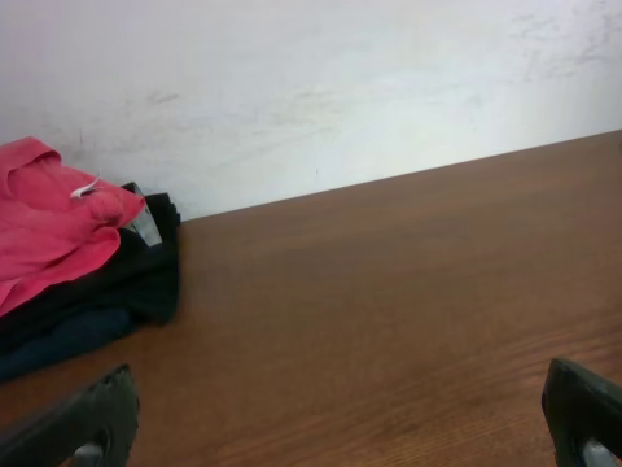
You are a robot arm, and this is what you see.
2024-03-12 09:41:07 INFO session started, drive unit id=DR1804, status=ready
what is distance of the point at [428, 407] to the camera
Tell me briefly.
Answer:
I'd say 288 millimetres.
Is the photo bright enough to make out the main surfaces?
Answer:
Yes, the light is adequate and the main surfaces are easy to make out.
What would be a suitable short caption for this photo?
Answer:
Crumpled fabric at the edge of a mostly bare surface.
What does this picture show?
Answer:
A brown wooden surface runs along a pale wall, with a pile of pink and dark fabric on the left and dark gripper tips at the lower corners.
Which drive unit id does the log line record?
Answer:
The log line records drive unit id DR1804.
